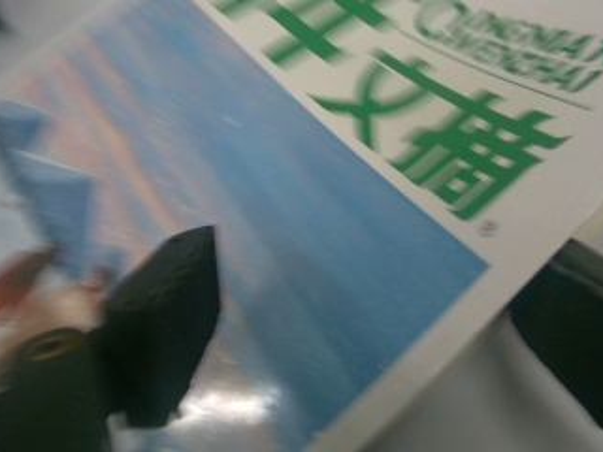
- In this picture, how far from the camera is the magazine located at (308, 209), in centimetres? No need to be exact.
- It's 11 centimetres away.
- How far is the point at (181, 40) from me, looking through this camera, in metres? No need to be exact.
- Somewhere near 0.17 metres.
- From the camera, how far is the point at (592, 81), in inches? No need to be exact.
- It's roughly 4 inches from the lens.
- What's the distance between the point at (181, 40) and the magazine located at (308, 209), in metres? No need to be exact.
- Estimated: 0.11 metres.
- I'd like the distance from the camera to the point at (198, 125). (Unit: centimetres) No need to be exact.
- Roughly 15 centimetres.
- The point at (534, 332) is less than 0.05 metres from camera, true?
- no
